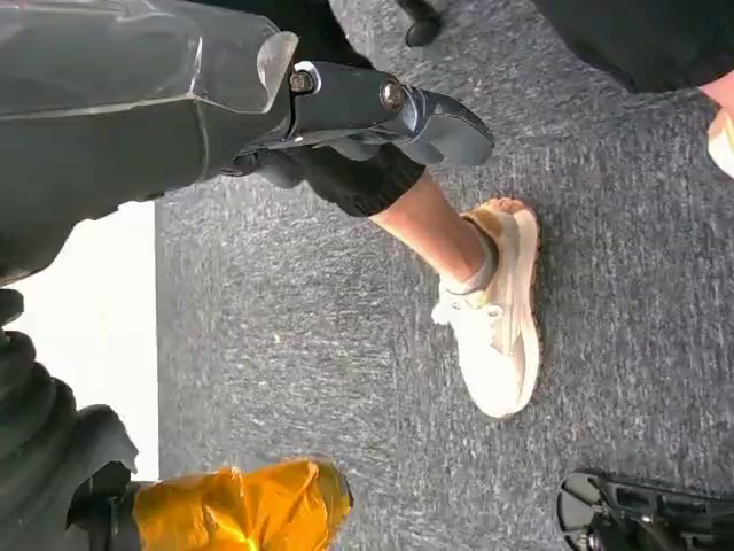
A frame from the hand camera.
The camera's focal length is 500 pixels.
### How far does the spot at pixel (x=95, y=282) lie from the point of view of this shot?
1066 mm.

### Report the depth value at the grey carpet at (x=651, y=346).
488 mm.

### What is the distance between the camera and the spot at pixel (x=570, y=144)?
542 mm.

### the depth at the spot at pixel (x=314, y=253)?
815 mm.

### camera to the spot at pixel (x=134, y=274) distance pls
1130 mm.

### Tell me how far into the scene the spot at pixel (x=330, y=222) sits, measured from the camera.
788 mm.

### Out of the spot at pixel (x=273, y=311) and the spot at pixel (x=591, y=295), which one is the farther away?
The spot at pixel (x=273, y=311).

